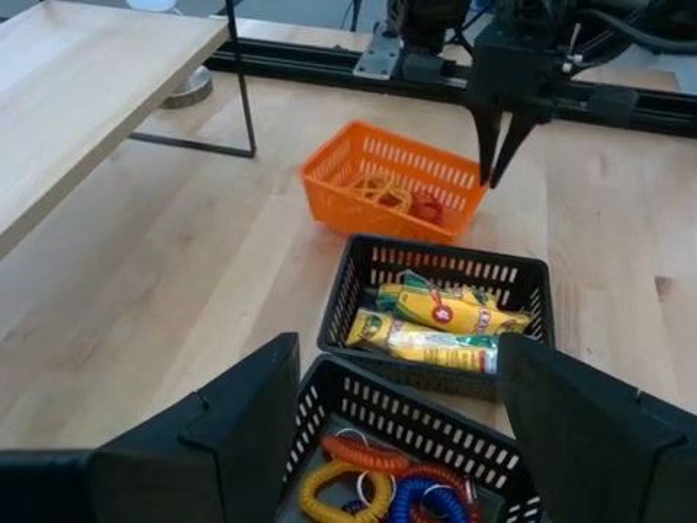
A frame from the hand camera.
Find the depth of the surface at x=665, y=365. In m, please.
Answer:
0.357 metres
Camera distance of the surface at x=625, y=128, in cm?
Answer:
58.1 centimetres
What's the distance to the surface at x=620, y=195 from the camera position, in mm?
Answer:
495 millimetres
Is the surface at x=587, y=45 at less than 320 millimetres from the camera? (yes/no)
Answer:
No
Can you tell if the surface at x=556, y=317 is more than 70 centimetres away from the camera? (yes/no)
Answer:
No
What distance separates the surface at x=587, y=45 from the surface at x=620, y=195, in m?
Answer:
0.187 metres
